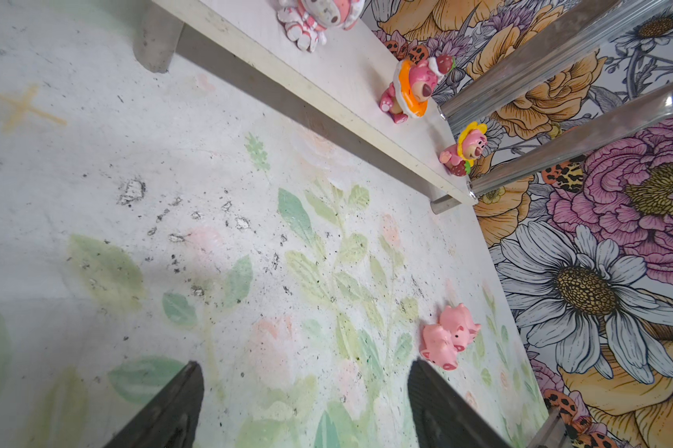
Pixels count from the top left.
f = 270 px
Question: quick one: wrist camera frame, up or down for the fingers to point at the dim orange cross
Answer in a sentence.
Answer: Judging by the wrist camera, the tool tip reaches alignment with the dim orange cross by moving up.

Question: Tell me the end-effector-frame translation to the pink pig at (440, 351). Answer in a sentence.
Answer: The hand-frame displacement from the fingertips to the pink pig at (440, 351) is 14.2 cm to the right, 14.9 cm down and 13.3 cm forward.

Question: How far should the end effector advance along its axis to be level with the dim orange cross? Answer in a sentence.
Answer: Measured along the approach axis, the fingertips are short of the dim orange cross by 8.4 cm.

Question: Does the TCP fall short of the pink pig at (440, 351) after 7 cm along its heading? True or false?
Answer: True

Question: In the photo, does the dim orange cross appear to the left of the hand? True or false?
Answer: True

